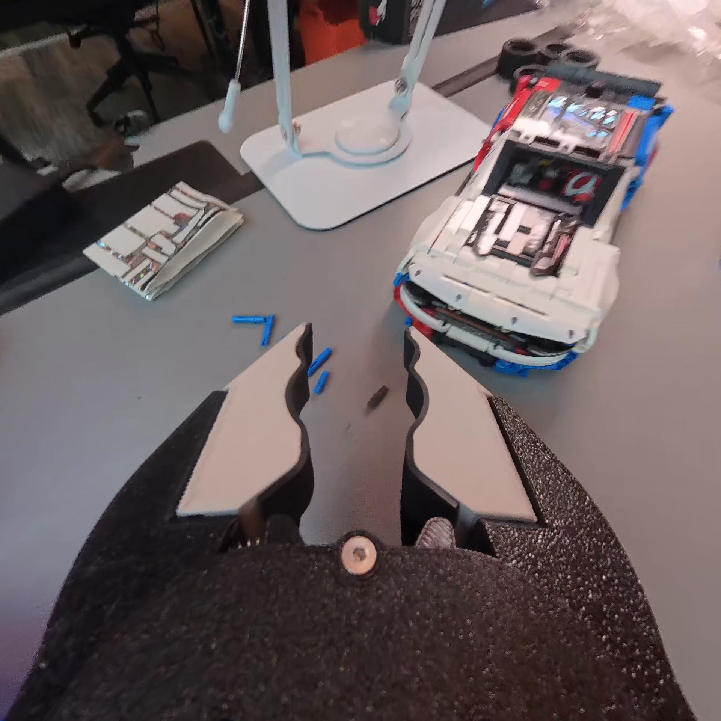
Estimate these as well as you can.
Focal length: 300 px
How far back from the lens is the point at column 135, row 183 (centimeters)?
29.9 centimeters.

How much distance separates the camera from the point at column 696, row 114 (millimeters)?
309 millimeters.

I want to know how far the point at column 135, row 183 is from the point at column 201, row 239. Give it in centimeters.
13.3 centimeters.

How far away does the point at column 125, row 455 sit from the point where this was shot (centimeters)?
18.2 centimeters.

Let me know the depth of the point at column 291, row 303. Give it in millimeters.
227 millimeters.

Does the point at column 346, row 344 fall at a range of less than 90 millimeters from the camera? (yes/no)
No.

